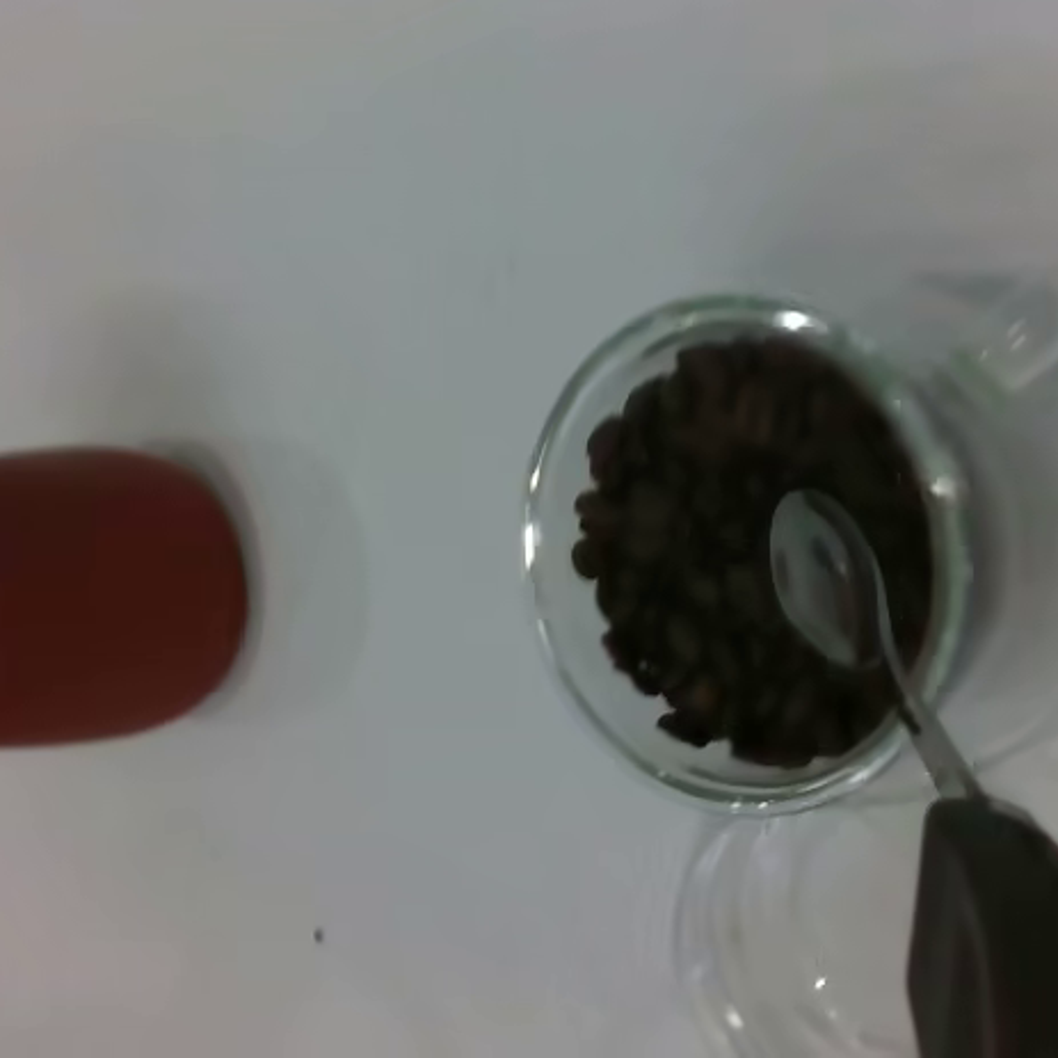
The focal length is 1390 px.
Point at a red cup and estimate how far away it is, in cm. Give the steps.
Position in the image: (55, 595)
Edges: (38, 454), (64, 741)
Size in the image = sqrt((64 - 38)^2 + (741 - 454)^2) = 288 px
Actual size ≈ 8.4 cm
Depth = focal length * actual size / size in the image = 1390 * 8.4 / 288 = 40.5 cm
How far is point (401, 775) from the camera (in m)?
0.396
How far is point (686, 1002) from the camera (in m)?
0.334
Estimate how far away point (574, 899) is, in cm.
35.6
